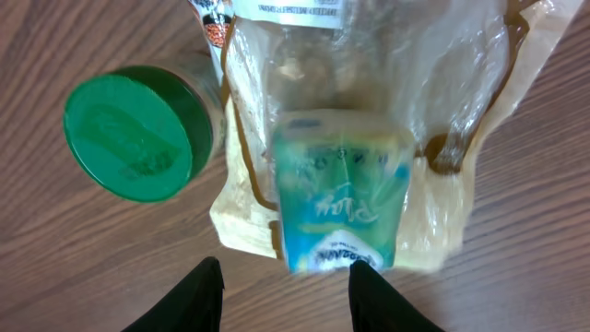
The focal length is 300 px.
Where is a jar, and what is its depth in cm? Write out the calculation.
Position in the image: (144, 120)
Opposite edges: (132, 66), (160, 200)
Apparent size = sqrt((160 - 132)**2 + (200 - 66)**2) = 137 px
Real size ~ 6.5 cm
Depth = focal length * real size / apparent size = 300 * 6.5 / 137 = 14.2 cm
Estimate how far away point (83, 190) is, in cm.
27.1
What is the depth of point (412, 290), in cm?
26.3
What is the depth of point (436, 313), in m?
0.270
